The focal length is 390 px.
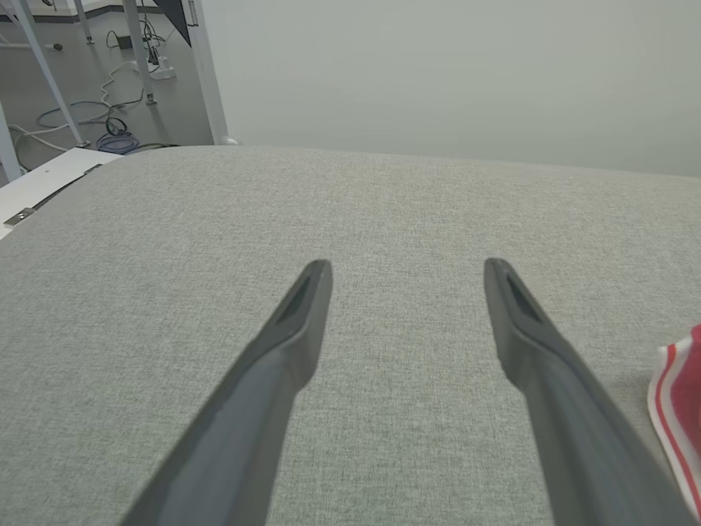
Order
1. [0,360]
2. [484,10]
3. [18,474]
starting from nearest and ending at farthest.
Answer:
[18,474] → [0,360] → [484,10]

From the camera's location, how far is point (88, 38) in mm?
2128

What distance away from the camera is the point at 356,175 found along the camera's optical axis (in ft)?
1.217

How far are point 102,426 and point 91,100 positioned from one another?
1713mm

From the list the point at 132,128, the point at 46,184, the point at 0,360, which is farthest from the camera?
the point at 132,128

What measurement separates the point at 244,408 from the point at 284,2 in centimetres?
61.5

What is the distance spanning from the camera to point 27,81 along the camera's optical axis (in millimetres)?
1660

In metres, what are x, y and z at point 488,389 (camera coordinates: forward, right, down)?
(0.202, 0.074, 0.068)

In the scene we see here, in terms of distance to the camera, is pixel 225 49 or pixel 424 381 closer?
pixel 424 381

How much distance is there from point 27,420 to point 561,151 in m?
0.718

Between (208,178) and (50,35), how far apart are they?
263.8cm

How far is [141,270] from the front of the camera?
278mm

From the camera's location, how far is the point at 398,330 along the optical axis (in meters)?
0.230

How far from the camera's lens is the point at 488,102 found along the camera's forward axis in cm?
58.0

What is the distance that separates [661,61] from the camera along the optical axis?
19.48 inches

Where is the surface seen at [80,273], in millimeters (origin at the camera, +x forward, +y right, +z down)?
(283, -188, 7)

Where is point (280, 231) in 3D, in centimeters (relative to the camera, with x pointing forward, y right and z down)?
(30.2, -5.4, -2.5)

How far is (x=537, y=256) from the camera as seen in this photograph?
272 mm

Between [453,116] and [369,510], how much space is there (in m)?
0.582

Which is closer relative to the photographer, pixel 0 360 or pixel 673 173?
pixel 0 360

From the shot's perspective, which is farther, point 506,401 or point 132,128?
point 132,128

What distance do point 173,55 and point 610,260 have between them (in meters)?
2.132

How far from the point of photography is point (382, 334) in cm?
22.9
